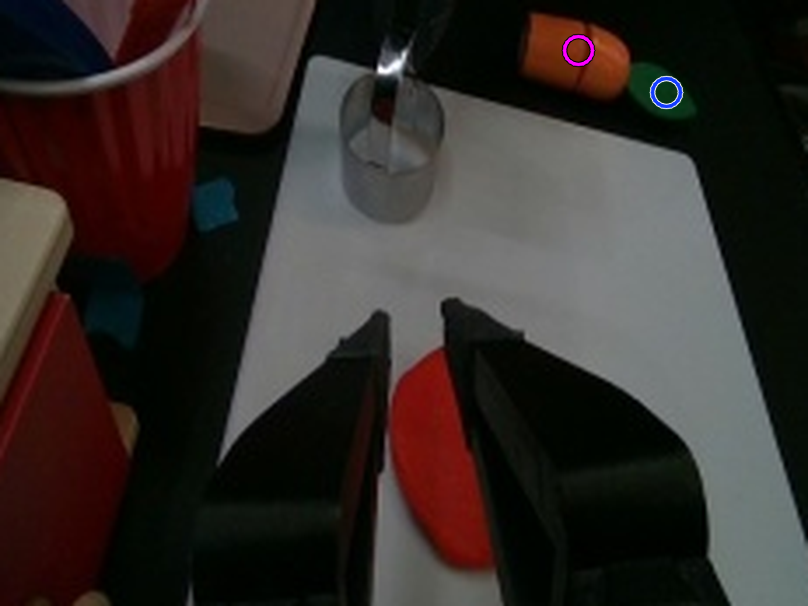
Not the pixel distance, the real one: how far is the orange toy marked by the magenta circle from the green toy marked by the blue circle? Just about 3.1 inches.
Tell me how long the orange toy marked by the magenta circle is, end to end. I'd guess 2.9 inches.
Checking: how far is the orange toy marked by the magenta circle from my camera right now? Roughly 14.3 inches from the viewpoint.
